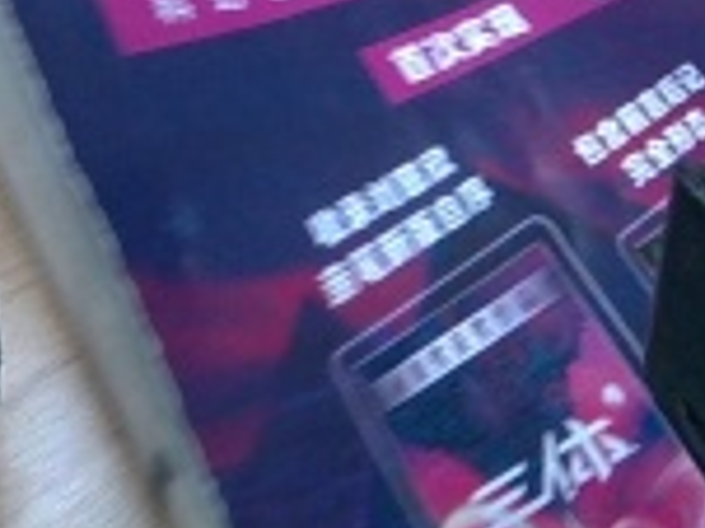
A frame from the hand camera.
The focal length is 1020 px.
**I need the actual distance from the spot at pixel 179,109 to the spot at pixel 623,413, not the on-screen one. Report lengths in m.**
0.067 meters

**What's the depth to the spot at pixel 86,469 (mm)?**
117 millimeters

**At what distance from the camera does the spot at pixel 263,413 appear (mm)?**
111 millimeters

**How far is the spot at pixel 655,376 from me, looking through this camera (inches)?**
5.0 inches

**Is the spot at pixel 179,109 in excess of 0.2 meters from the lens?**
no

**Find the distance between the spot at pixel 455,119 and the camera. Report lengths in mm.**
145 millimeters

